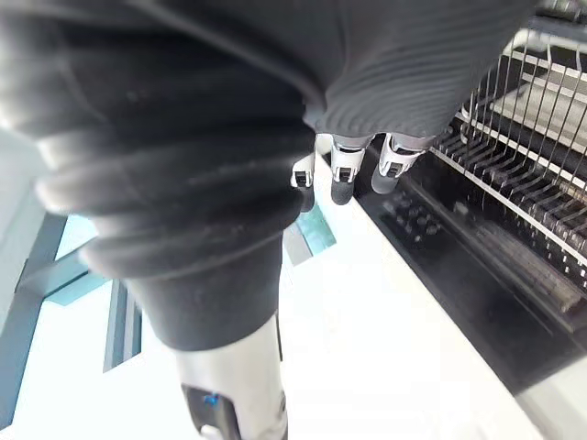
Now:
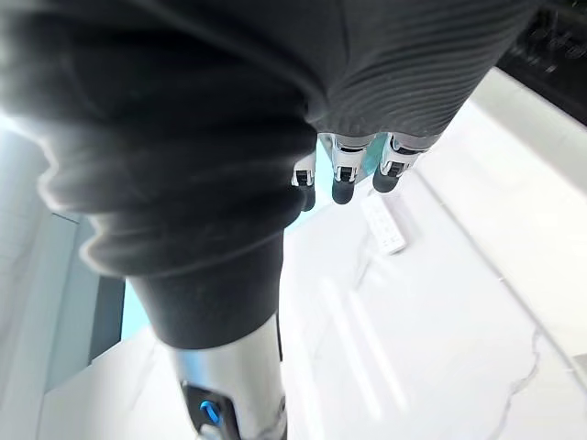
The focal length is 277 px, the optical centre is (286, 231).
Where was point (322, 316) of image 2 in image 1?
hidden
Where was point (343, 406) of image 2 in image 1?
out of view
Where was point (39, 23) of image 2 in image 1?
on the gripper
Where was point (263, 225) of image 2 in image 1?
on the gripper
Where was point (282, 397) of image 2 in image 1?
on the gripper
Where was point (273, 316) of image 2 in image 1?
on the gripper
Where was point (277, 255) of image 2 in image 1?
on the gripper
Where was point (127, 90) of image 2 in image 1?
on the gripper
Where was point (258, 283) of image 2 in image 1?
on the gripper
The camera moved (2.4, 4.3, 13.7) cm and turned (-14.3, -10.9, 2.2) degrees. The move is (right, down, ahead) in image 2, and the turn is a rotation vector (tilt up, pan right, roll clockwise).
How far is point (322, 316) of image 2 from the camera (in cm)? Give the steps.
In image 1: hidden, so can't triangulate
Estimated depth ≈ 70.8 cm
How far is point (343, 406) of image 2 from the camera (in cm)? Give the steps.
In image 1: out of view, so can't triangulate
Estimated depth ≈ 60.5 cm
